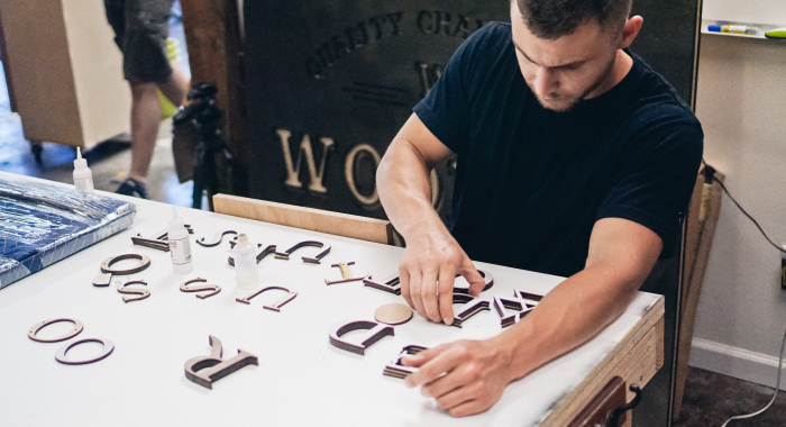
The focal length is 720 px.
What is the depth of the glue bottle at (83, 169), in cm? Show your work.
Edge pixels: (77, 146), (85, 192)
True span ≈ 11.5 cm
Apparent span = √((85 − 77)² + (192 − 146)²) = 47 px
Distance = focal length × true span / apparent span = 720 × 11.5 / 47 = 176.2 cm
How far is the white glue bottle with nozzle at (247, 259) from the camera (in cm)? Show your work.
Edge pixels: (240, 233), (249, 291)
True span ≈ 11.4 cm
Apparent span = √((249 − 240)² + (291 − 233)²) = 59 px
Distance = focal length × true span / apparent span = 720 × 11.4 / 59 = 139.1 cm
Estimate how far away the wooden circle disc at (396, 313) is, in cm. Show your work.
Edge pixels: (374, 314), (413, 314)
True span ≈ 7.0 cm
Apparent span = 413 − 374 = 39 px
Distance = focal length × true span / apparent span = 720 × 7.0 / 39 = 129.2 cm
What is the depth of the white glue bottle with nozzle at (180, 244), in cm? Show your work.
Edge pixels: (173, 205), (183, 274)
True span ≈ 14.1 cm
Apparent span = √((183 − 173)² + (274 − 205)²) = 70 px
Distance = focal length × true span / apparent span = 720 × 14.1 / 70 = 145.0 cm
